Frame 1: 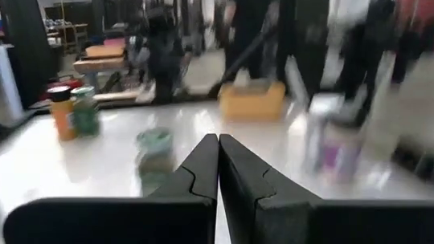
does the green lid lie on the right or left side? Left.
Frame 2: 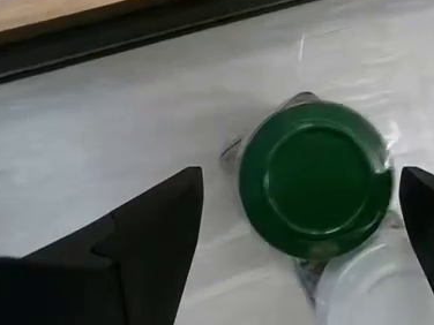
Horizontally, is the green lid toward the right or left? Right.
